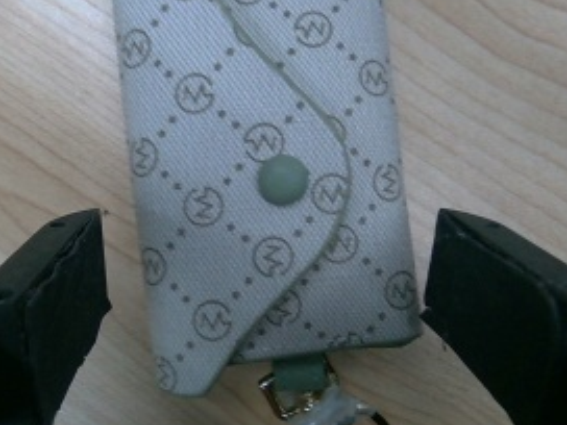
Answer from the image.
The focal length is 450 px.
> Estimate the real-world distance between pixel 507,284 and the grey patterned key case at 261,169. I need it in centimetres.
4.8 centimeters
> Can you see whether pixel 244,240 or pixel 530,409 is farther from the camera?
pixel 244,240
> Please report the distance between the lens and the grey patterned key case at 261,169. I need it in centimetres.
9.5 centimeters
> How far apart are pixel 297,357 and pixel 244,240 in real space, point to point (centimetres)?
3.3 centimeters
